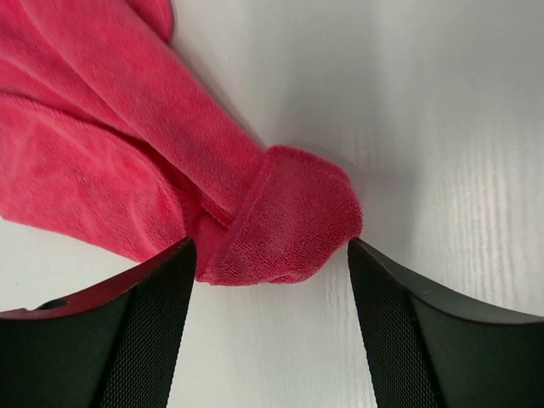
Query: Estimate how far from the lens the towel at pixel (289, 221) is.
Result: 16.1cm
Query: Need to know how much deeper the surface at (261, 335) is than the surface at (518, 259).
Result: 6.1cm
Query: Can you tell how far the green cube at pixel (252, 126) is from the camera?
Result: I can't see the green cube here.
